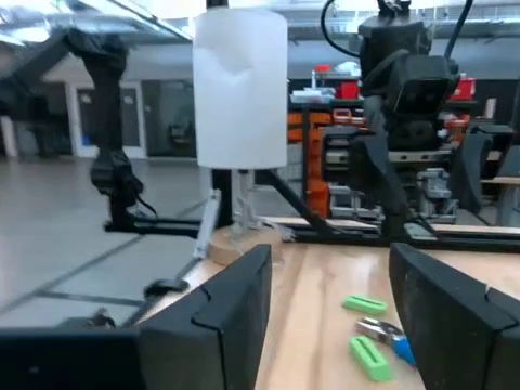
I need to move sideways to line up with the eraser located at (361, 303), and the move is 7.7 cm right.
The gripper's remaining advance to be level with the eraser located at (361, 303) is 29.4 cm.
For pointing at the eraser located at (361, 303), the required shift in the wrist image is down.
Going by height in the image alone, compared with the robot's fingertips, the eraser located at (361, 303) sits lower.
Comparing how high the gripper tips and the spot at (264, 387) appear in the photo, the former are higher.
